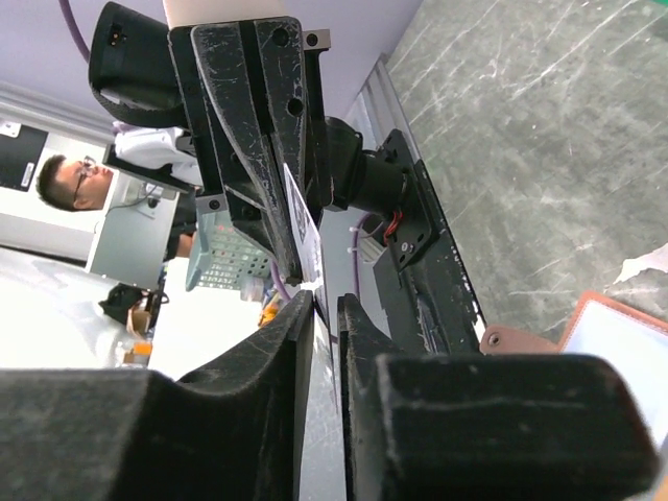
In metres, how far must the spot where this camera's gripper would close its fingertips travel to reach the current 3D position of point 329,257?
0.502

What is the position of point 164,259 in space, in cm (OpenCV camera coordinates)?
(-46.4, 3.1, 107.1)

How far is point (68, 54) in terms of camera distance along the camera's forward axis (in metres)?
0.604

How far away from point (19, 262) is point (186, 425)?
11.925 feet

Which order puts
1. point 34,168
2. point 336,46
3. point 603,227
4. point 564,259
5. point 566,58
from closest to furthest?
point 603,227 < point 564,259 < point 566,58 < point 336,46 < point 34,168

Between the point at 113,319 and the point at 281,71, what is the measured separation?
3115 millimetres

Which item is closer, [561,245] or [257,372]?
[257,372]

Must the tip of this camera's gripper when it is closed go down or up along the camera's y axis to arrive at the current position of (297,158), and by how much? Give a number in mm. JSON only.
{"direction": "up", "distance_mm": 57}

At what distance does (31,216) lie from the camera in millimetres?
2796

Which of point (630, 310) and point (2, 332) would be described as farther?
point (2, 332)

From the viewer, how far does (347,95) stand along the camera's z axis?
712mm

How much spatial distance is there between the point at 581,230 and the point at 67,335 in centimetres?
310.2

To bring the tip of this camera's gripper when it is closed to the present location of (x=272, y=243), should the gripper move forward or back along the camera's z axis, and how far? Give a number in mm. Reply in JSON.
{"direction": "forward", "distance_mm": 44}

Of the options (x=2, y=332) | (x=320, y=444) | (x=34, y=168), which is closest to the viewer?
(x=320, y=444)

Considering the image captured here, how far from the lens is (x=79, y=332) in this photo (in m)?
2.675

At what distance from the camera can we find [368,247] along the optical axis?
539 mm

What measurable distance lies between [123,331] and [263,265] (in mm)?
2352

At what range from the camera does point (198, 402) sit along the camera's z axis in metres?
0.043

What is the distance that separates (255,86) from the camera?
19.0 centimetres

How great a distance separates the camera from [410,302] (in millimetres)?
424

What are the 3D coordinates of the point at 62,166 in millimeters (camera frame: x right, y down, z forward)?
(-851, -247, 1235)

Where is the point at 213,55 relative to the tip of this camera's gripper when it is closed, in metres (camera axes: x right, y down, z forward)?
(-0.054, -0.103, 0.033)

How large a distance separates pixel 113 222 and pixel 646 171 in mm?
972

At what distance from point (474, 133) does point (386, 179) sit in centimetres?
10.5

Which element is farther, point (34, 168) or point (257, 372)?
point (34, 168)

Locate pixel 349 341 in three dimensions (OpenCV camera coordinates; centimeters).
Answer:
(0.2, 2.2, 9.4)

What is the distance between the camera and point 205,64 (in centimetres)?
18.2
